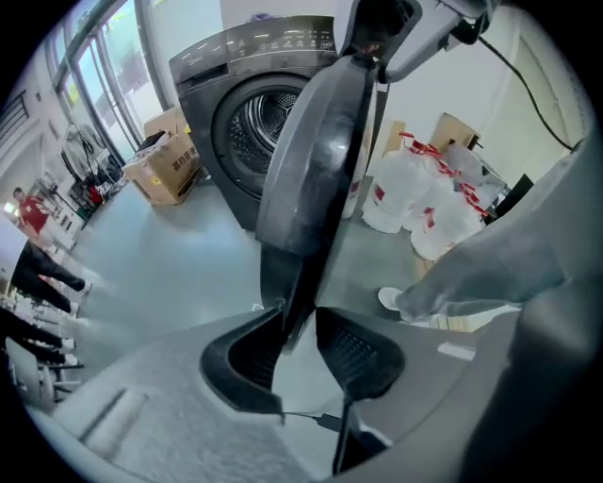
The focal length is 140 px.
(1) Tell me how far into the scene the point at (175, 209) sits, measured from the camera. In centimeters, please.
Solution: Approx. 97 centimetres
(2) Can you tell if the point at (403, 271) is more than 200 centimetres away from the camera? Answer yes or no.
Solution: No
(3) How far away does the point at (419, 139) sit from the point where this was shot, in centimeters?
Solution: Approx. 88 centimetres
